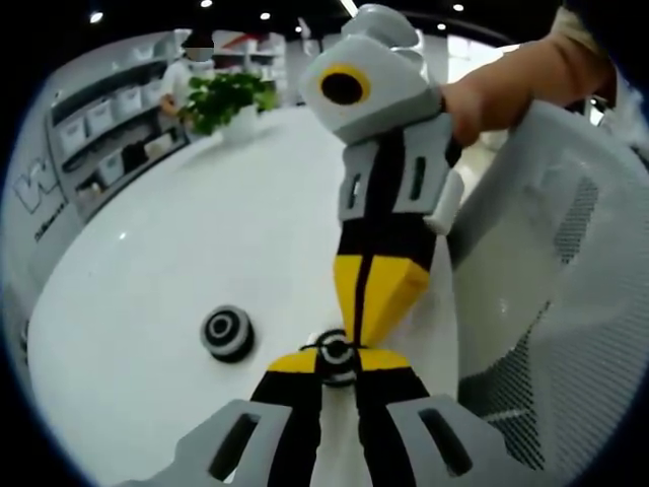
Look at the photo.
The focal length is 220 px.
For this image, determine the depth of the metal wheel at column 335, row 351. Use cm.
12.4cm.
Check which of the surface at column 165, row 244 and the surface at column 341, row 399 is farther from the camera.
The surface at column 165, row 244.
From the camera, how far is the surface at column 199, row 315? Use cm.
16.6cm.
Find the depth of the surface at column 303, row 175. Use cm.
35.1cm.
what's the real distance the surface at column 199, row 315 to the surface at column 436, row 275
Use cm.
22.1cm.
